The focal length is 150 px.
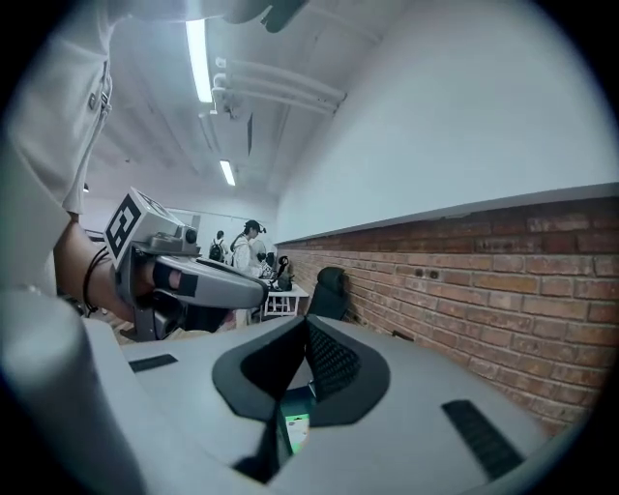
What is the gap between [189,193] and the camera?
375.9cm

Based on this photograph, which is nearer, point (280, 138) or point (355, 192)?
point (355, 192)

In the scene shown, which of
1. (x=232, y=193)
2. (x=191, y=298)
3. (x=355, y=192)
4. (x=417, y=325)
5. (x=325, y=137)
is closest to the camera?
(x=191, y=298)

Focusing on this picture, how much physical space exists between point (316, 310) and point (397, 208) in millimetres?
962

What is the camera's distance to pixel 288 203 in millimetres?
2981

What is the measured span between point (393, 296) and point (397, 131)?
33.45 inches

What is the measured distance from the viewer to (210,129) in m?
1.59

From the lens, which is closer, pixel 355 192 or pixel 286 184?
pixel 355 192

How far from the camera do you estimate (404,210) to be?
20.83 inches

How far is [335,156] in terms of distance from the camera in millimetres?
1207

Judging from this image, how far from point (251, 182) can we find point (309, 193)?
10.592ft

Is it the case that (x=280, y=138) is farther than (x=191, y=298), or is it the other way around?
(x=280, y=138)

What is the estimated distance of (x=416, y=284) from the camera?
1.850 ft

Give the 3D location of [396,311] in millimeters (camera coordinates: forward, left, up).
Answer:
(637, -441, -331)

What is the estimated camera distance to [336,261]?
1.25 metres

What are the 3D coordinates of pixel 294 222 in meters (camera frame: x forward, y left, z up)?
(2.322, 0.238, 0.388)

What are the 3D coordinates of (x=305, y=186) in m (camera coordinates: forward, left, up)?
(1.995, 0.058, 0.874)

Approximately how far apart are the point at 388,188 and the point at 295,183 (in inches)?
93.13

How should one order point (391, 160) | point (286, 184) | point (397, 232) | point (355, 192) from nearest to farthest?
point (391, 160) → point (397, 232) → point (355, 192) → point (286, 184)

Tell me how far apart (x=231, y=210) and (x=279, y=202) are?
1571mm

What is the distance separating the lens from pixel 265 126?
2.02 meters

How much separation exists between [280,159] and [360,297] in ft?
10.46

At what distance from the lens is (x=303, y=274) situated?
2.01 meters
